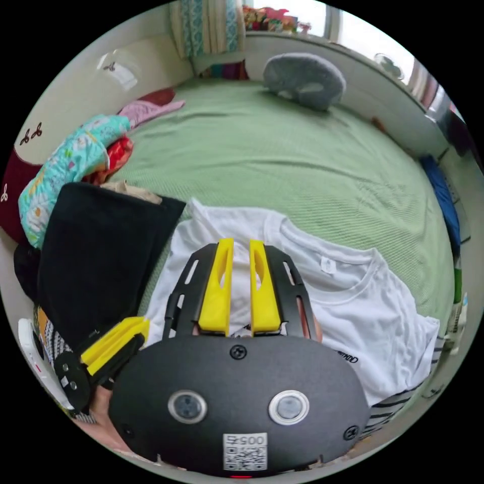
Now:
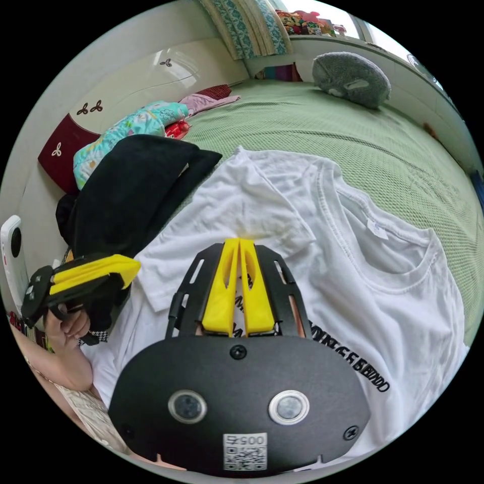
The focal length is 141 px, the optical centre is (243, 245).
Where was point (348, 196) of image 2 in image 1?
[302, 244]
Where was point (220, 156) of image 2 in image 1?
[184, 203]
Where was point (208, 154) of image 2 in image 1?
[172, 204]
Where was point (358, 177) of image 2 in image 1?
[311, 214]
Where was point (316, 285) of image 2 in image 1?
hidden
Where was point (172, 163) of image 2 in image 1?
[142, 231]
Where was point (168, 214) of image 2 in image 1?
[149, 276]
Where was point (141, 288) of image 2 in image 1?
hidden
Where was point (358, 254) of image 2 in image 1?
[314, 287]
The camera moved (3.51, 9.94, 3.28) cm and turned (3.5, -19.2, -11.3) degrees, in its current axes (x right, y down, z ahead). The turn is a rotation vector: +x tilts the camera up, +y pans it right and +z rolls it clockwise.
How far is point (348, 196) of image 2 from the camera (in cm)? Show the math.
In image 1: (302, 244)
Lens distortion: too large to triangulate
Depth by eye ≈ 14.6 cm
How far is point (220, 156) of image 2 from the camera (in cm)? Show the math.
In image 1: (184, 203)
Lens distortion: too large to triangulate
Depth by eye ≈ 24.3 cm
